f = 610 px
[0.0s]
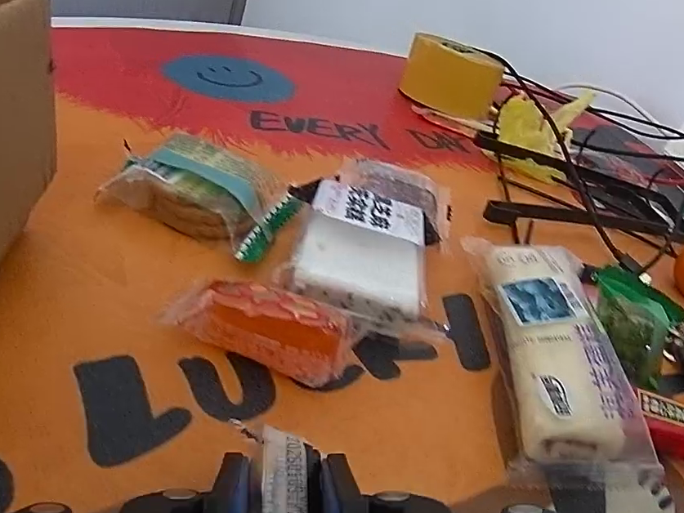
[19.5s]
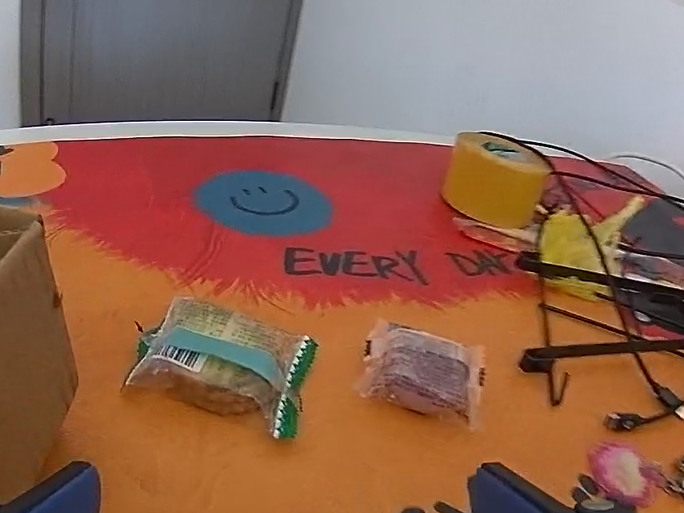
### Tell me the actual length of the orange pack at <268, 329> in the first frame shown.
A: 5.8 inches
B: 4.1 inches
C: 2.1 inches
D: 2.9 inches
C

